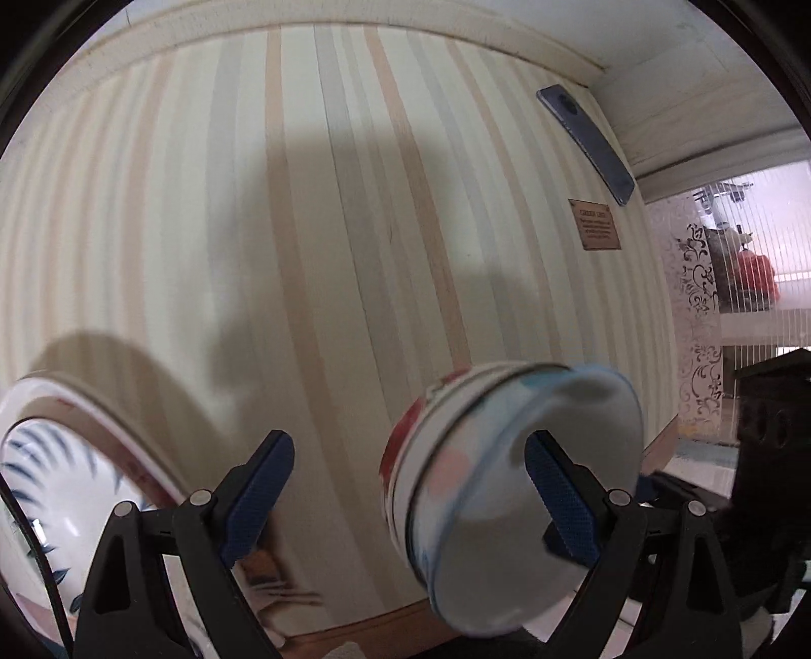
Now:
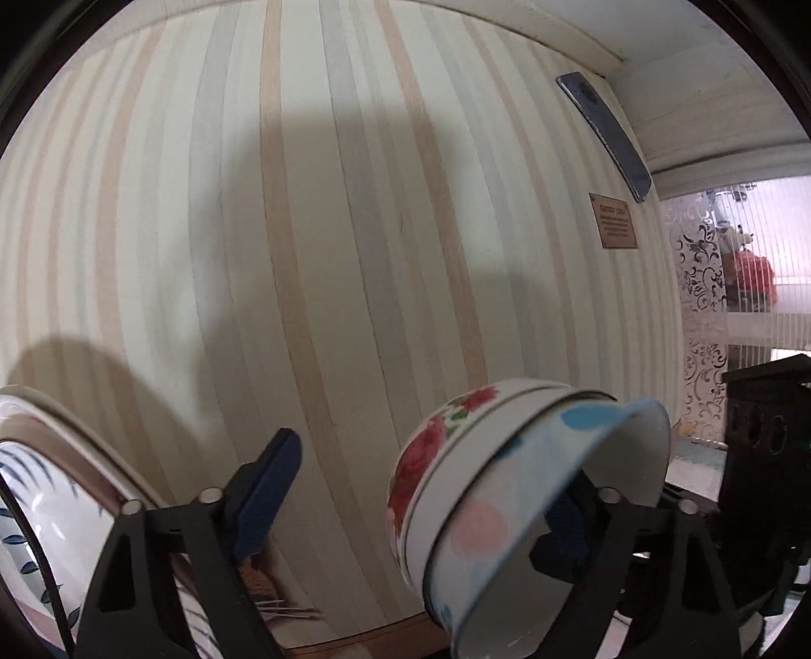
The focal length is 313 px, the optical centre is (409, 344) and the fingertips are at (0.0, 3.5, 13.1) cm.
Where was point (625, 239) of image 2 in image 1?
[607, 240]
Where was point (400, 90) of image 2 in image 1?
[387, 115]
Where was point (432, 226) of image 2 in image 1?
[417, 235]
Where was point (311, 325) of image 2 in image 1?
[314, 323]
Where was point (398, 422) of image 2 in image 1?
[391, 408]
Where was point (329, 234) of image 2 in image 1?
[328, 244]
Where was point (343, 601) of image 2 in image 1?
[343, 587]
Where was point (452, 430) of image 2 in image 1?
[431, 400]
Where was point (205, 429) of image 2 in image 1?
[219, 413]
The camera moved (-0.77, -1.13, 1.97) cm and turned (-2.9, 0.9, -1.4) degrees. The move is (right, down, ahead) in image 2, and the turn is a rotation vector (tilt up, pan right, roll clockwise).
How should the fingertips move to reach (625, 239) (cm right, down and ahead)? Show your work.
Match in image 1: (607, 240)
Lens distortion: too large to triangulate
Estimated depth ≈ 22.2 cm
Right of the camera ≈ 19.6 cm
Down from the camera ≈ -9.5 cm
Offset = (right, down, depth) - fingertips = (19.6, -9.5, 22.2) - (0.0, 3.5, 13.1) = (19.6, -13.0, 9.1) cm
Would the fingertips close on that exact spot? no
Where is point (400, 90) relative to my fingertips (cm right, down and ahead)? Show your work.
Match in image 1: (387, 115)
Lens distortion: too large to triangulate
Estimated depth ≈ 13.8 cm
Right of the camera ≈ -0.5 cm
Down from the camera ≈ -14.8 cm
Offset = (right, down, depth) - fingertips = (-0.5, -14.8, 13.8) - (0.0, 3.5, 13.1) = (-0.5, -18.3, 0.7) cm
Would the fingertips close on that exact spot? no
